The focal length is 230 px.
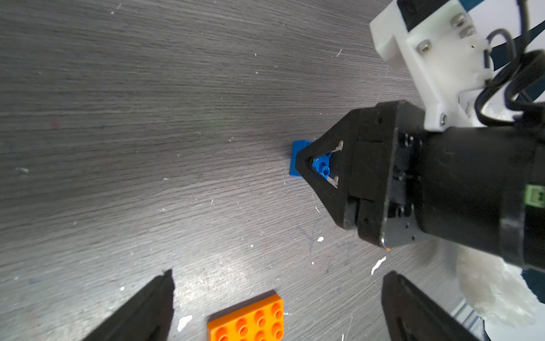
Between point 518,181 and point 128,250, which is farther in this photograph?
point 128,250

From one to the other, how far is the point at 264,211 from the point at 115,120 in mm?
126

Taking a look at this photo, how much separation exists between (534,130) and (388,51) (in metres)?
0.085

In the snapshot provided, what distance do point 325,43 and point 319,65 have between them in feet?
0.083

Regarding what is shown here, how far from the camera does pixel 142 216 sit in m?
0.150

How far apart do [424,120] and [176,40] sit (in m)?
0.163

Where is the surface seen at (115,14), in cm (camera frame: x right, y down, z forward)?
(-9.8, -9.1, 13.8)

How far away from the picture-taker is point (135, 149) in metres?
0.146

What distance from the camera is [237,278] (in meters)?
0.188

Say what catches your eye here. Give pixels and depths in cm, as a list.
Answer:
- eight-stud orange brick (246, 331): 18.1 cm

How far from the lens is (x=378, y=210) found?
0.101 m

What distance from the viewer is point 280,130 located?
20.6 cm

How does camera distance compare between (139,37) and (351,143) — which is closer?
(351,143)

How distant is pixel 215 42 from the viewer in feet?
0.564

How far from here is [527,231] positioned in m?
0.080

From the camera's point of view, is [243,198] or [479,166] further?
[243,198]

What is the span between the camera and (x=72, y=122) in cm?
12.9

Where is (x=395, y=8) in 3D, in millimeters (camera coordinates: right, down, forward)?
(74, -91, 132)
